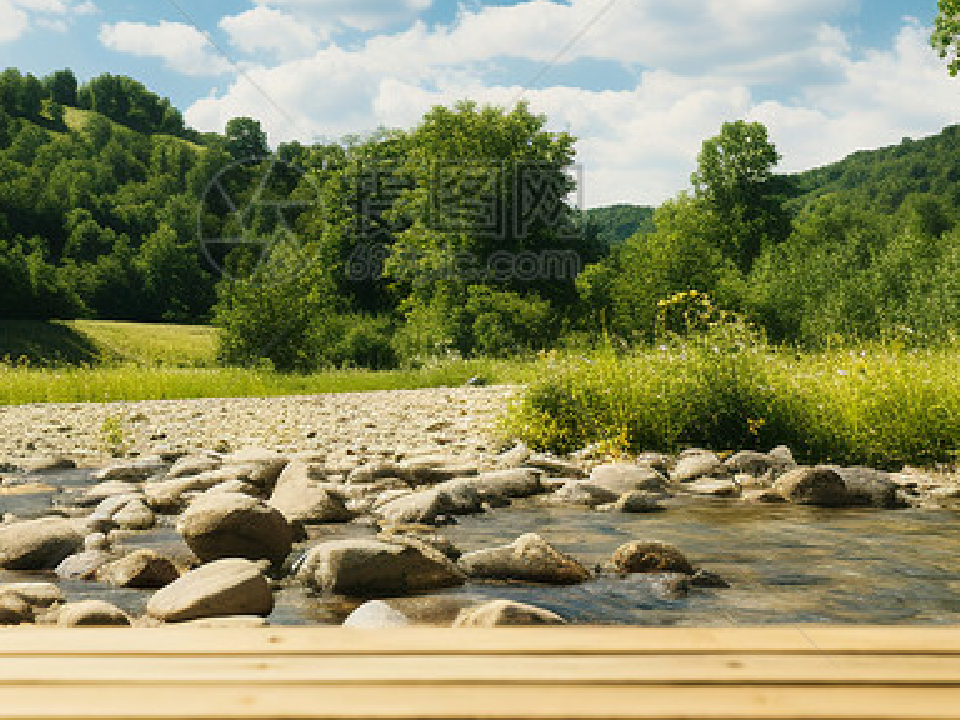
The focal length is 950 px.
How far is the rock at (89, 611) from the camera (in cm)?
428.5
